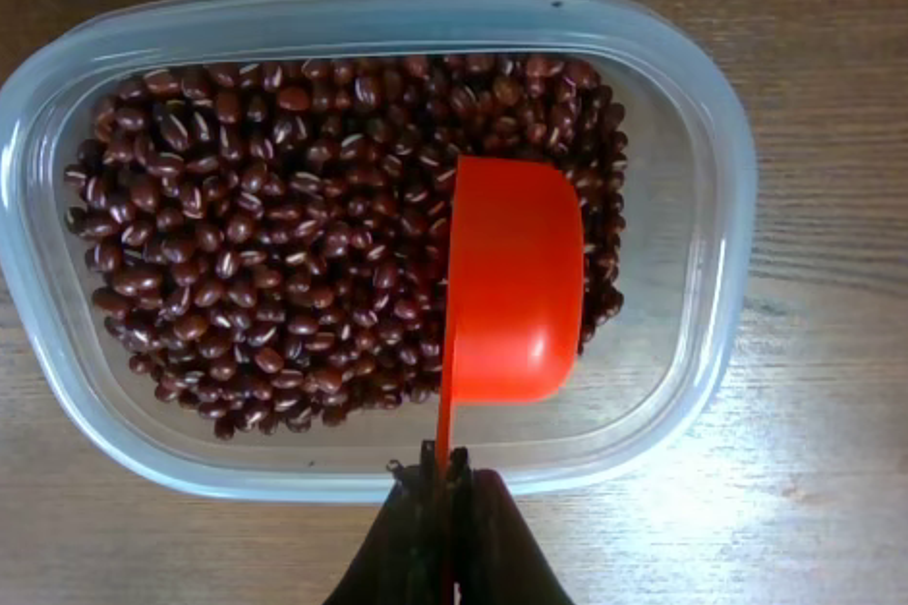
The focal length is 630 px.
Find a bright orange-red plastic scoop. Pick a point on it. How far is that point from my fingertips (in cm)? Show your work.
Where the fingertips would meet: pixel (458, 499), depth ≈ 9.5 cm
Bright orange-red plastic scoop: pixel (514, 248), depth ≈ 12.6 cm
Ahead = object depth - fingertip depth = 12.6 - 9.5 = 3.1 cm
Right of the fingertips ≈ 1.1 cm
Down from the fingertips ≈ -3.9 cm
Straight-line distance = √(ahead² + right² + down²) = √(3.1² + 1.1² + (-3.9)²) = 5.1 cm
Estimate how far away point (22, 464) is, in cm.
25.5
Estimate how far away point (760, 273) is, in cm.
21.7
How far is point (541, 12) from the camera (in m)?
0.12
